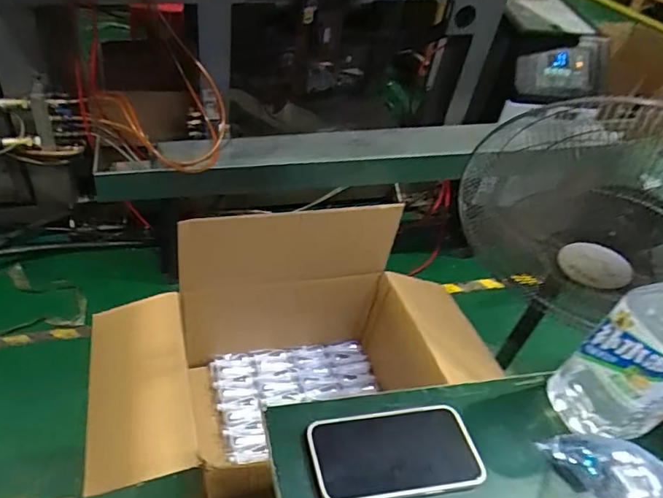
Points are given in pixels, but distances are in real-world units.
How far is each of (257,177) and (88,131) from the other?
53.3 cm

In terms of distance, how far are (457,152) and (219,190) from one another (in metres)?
0.663

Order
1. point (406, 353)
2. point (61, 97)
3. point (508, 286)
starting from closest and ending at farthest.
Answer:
point (406, 353) < point (61, 97) < point (508, 286)

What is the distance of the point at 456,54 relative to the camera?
6.459 feet

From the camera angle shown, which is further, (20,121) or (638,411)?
(20,121)

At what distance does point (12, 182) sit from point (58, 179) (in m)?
0.148

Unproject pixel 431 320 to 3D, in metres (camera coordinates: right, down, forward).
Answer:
(0.165, 0.124, 0.912)

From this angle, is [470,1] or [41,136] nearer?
[41,136]

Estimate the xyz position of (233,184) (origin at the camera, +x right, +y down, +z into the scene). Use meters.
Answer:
(-0.282, -0.183, 1.352)

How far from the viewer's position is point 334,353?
1.047 metres

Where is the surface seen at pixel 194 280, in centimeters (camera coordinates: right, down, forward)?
(-24.8, 5.5, 85.1)

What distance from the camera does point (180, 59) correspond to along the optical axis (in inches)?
52.84

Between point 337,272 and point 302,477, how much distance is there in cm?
46.7

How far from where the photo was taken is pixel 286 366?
3.285 ft

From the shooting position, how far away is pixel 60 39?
118.4 centimetres

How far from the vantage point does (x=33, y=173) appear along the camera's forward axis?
1.516 metres

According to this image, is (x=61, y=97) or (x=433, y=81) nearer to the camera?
(x=61, y=97)

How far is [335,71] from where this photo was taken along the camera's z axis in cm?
141.8

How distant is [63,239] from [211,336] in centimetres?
95.3

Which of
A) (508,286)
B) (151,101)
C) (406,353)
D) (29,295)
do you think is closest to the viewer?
(406,353)

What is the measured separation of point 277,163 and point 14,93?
77.0 cm

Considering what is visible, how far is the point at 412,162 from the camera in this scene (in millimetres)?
1469

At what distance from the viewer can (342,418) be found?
1.754 ft
